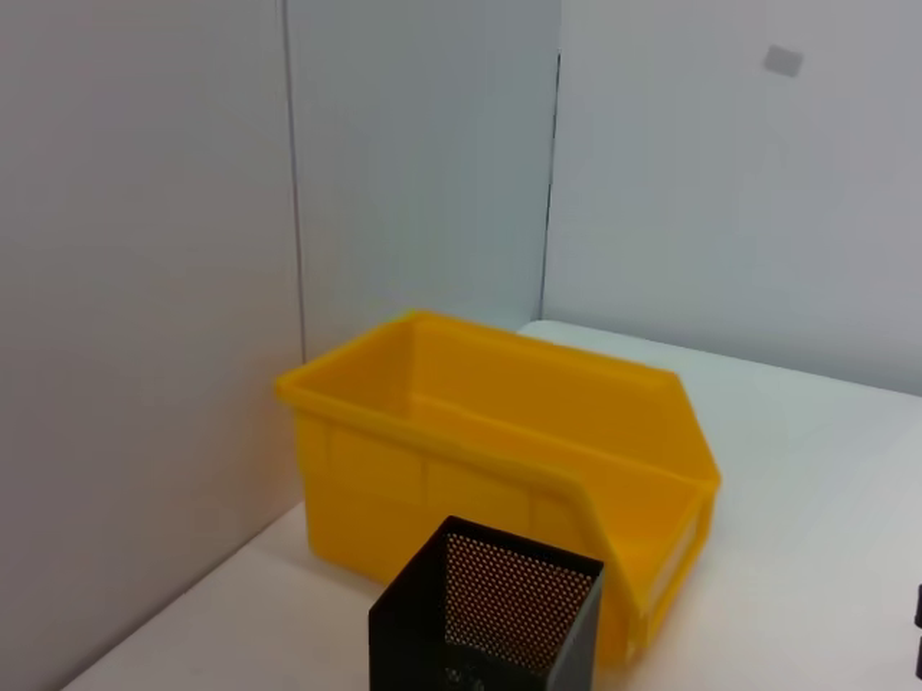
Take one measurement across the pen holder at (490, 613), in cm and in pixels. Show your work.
Real size ≈ 8.9 cm
Edge pixels: (375, 603), (601, 603)
Size in pixels = 601 - 375 = 226 px
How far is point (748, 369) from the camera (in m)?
0.799
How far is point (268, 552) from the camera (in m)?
0.536
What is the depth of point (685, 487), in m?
0.508
